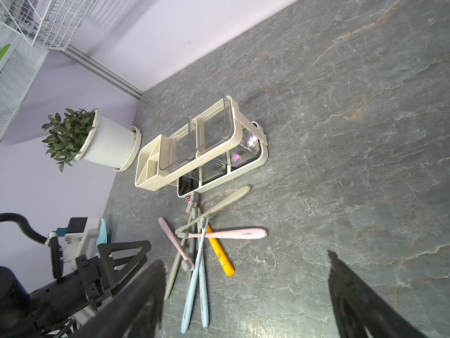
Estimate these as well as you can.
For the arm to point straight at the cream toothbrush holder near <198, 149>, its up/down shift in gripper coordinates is 2.1 centimeters down.
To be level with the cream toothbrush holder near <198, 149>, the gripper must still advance 20.3 centimeters.
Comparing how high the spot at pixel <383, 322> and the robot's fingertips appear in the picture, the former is lower.
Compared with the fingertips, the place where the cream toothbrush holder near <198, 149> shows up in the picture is higher.
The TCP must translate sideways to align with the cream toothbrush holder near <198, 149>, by 7.3 centimeters to the left.
